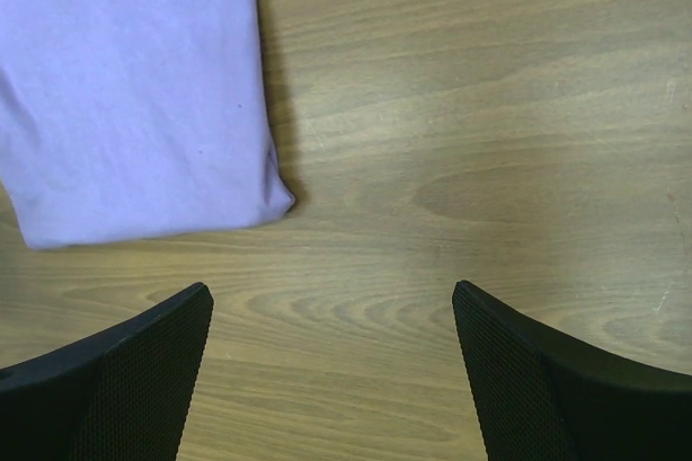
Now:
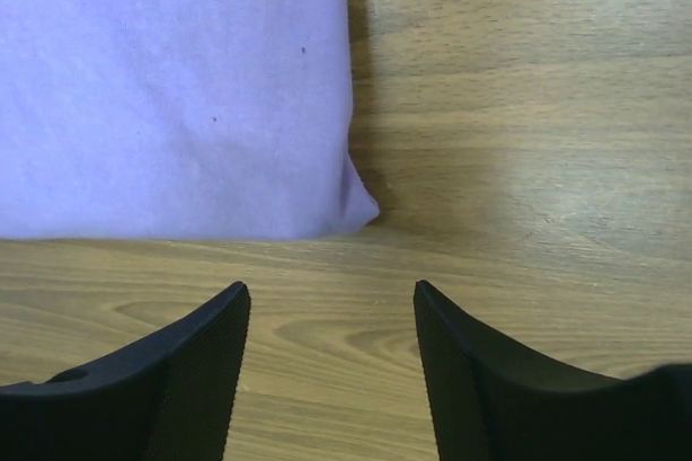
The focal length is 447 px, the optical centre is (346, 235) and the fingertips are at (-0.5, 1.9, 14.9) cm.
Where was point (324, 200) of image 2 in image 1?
[257, 195]
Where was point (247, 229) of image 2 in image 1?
[220, 221]
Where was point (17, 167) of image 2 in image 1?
[97, 192]
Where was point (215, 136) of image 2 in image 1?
[201, 162]
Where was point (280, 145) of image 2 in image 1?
[233, 163]
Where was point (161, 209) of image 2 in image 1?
[172, 211]
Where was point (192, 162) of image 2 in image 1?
[189, 180]
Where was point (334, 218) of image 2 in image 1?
[264, 207]
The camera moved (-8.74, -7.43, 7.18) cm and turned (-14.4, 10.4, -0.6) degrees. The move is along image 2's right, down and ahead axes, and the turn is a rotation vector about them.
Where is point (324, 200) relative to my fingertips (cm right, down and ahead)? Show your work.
In image 1: (257, 195)
Lens distortion: small
With the camera's turn undone = (257, 195) rotated by (14.4, -10.4, 0.6) degrees = (161, 69)
Parallax in x = 161 - 324 = -163 px
Pixels from centre = 161 - 346 = -185 px
Depth = (focal length * move right - pixels from centre * move ahead) / parallax = (447 * (-8.74) - (-185) * 7.18) / (-163) = (-3906.78 - (-1328.3)) / (-163) = -2578.48 / (-163) = 15.8 cm
Right of the camera = (x - centre x) * depth / focal length = (324 - 346) * 15.8 / 447 = -0.8 cm
Down from the camera = (y - centre y) * depth / focal length = (200 - 235) * 15.8 / 447 = -1.2 cm
From the fingertips = (right, down, depth) - fingertips = (-0.8, -1.2, 15.8) - (-0.5, 1.9, 14.9) = (-0.3, -3.1, 0.9) cm
Between the fingers? no
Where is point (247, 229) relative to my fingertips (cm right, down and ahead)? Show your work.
In image 1: (220, 221)
Lens distortion: small
With the camera's turn undone = (220, 221) rotated by (14.4, -10.4, 0.6) degrees = (119, 97)
Parallax in y = 97 - 229 = -132 px
Pixels from centre = 97 - 235 = -138 px
Depth = (focal length * move down - pixels from centre * move ahead) / parallax = (447 * (-7.43) - (-138) * 7.18) / (-132) = (-3321.21 - (-990.84)) / (-132) = -2330.37 / (-132) = 17.7 cm
Right of the camera = (x - centre x) * depth / focal length = (247 - 346) * 17.7 / 447 = -3.9 cm
Down from the camera = (y - centre y) * depth / focal length = (229 - 235) * 17.7 / 447 = -0.2 cm
From the fingertips = (right, down, depth) - fingertips = (-3.9, -0.2, 17.7) - (-0.5, 1.9, 14.9) = (-3.4, -2.1, 2.8) cm
Between the fingers? no
